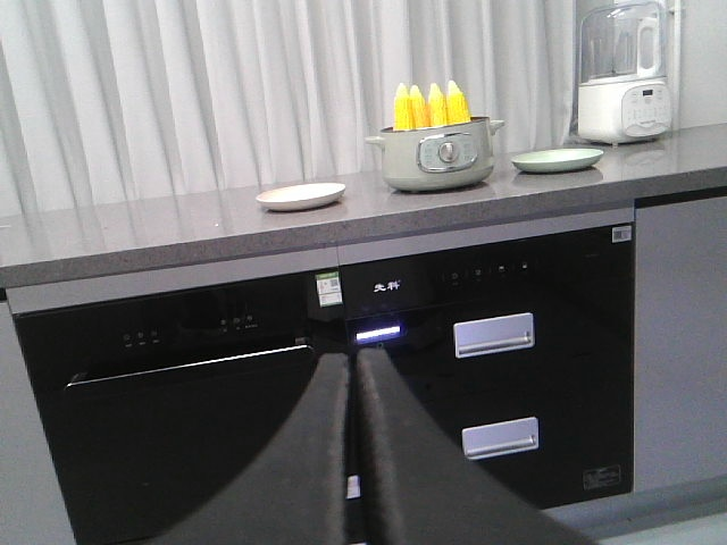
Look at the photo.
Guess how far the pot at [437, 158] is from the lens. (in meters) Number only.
1.21
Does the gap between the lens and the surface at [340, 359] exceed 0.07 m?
yes
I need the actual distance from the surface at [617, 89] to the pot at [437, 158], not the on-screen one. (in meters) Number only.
0.61
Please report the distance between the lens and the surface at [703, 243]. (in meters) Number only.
1.13
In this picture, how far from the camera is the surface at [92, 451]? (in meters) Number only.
1.13
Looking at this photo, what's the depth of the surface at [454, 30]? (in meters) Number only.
1.69
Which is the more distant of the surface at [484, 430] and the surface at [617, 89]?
surface at [617, 89]
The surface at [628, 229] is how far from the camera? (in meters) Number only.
1.10
